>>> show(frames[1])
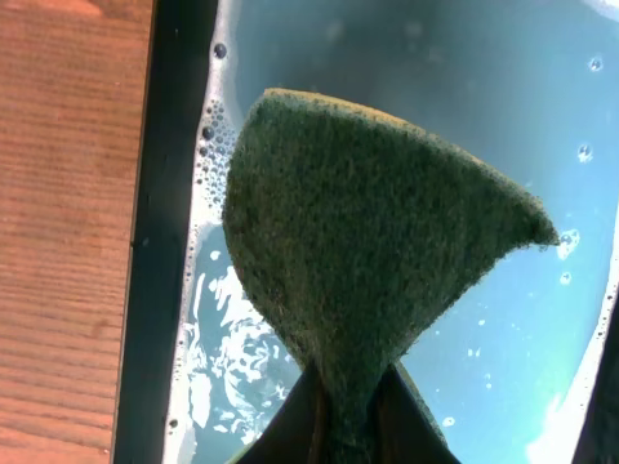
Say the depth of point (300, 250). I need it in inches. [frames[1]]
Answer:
Approximately 3.2 inches.
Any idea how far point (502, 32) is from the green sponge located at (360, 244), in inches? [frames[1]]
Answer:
Approximately 4.8 inches.
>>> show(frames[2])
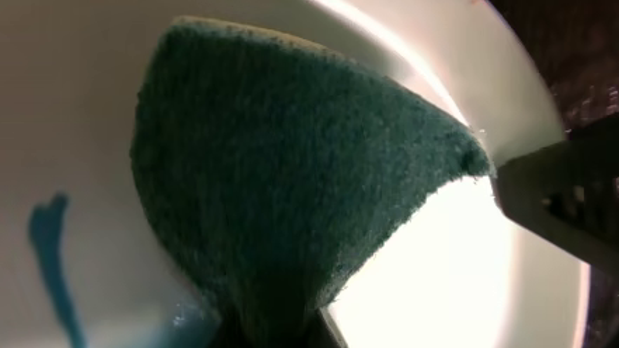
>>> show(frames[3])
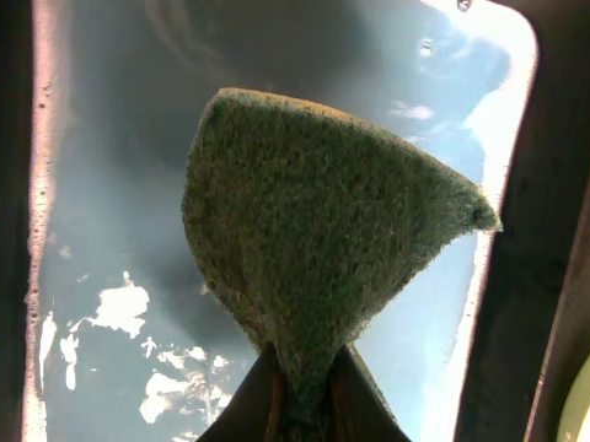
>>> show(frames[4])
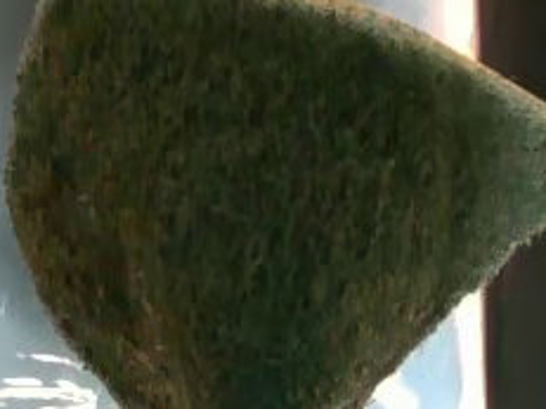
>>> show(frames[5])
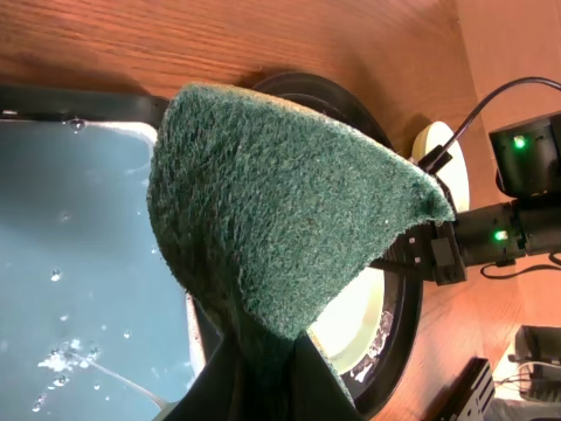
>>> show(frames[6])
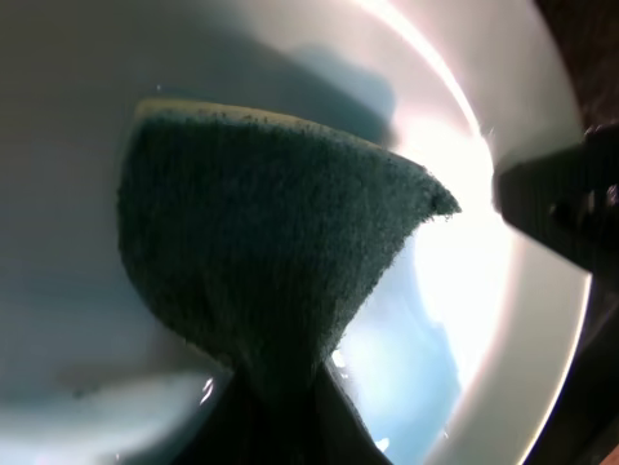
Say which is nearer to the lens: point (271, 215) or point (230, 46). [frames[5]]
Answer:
Point (271, 215).
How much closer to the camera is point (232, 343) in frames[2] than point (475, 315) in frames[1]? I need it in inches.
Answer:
3.7 inches.
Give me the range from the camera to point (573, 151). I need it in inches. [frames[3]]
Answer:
Approximately 5.6 inches.
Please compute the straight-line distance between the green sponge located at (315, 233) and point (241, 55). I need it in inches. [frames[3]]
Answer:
Approximately 3.3 inches.
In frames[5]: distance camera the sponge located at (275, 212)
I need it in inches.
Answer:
Approximately 3.2 inches.
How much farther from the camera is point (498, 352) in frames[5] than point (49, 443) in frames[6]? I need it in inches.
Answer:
26.2 inches.
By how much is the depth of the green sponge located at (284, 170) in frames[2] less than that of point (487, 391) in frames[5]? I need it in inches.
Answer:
21.6 inches.
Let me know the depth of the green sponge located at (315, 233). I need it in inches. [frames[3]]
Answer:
Approximately 3.1 inches.
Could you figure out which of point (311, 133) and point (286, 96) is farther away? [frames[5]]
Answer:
Point (286, 96).
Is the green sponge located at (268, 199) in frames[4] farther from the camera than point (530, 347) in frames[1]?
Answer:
No.
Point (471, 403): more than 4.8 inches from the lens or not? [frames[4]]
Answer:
Yes.
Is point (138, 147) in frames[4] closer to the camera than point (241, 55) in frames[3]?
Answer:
Yes.
